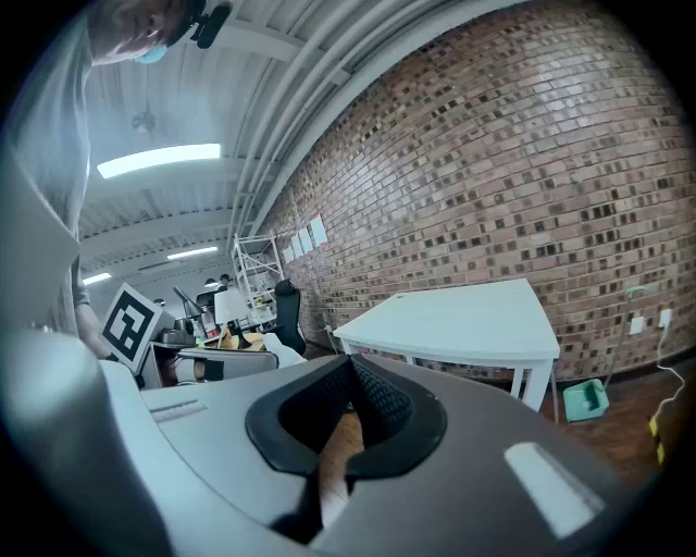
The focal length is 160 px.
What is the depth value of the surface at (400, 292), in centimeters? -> 114.9
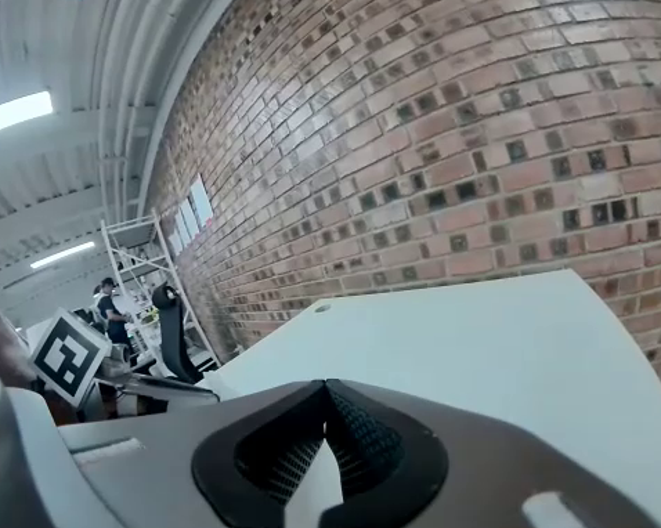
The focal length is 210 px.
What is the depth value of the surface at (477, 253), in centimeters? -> 47.2
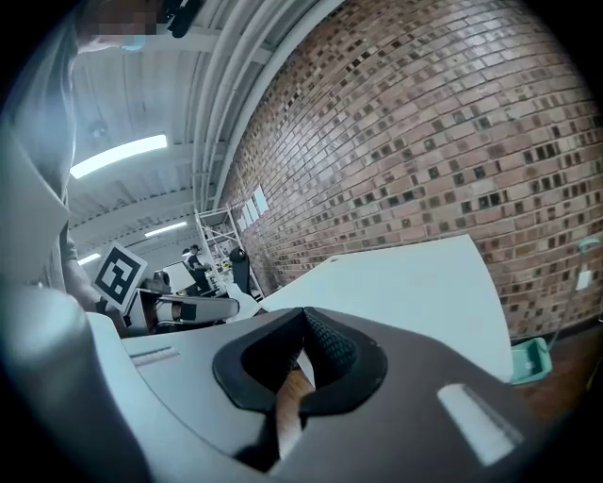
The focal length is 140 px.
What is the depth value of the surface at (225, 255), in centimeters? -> 275.5
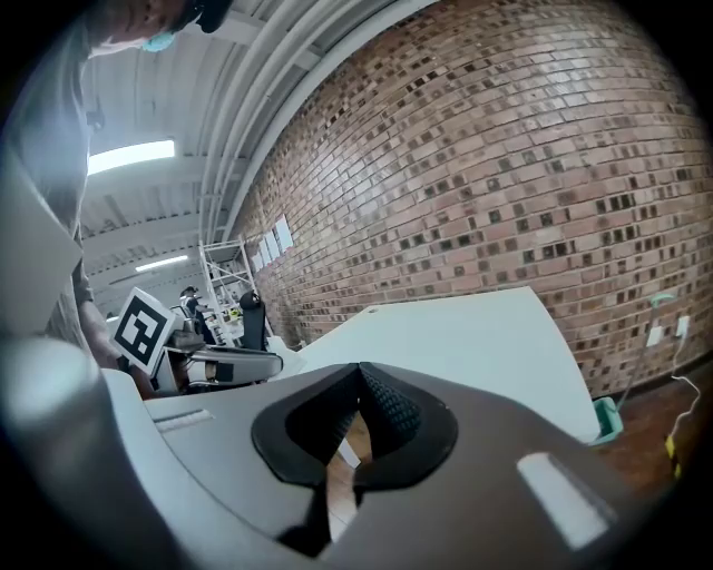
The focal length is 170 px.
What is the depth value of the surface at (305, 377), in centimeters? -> 8.3
